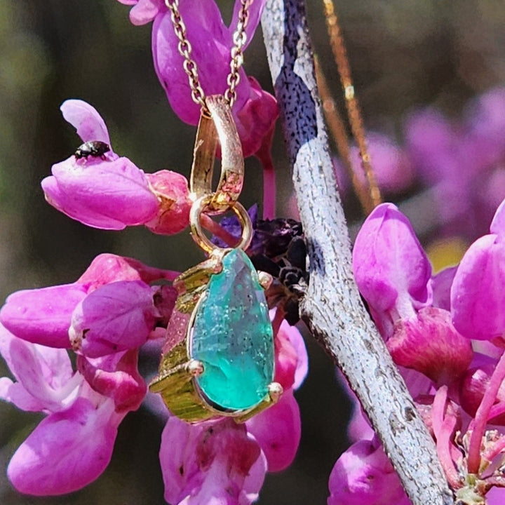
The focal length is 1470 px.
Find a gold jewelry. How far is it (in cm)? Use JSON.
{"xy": [223, 280], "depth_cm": 8.5}
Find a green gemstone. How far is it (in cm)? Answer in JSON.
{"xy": [234, 336], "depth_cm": 8.5}
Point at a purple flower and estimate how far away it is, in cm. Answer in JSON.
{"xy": [98, 179], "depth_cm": 8.8}
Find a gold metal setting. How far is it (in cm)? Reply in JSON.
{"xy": [190, 367], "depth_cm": 8.3}
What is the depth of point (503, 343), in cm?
8.8
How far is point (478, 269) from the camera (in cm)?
8.2
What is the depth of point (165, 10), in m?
0.096
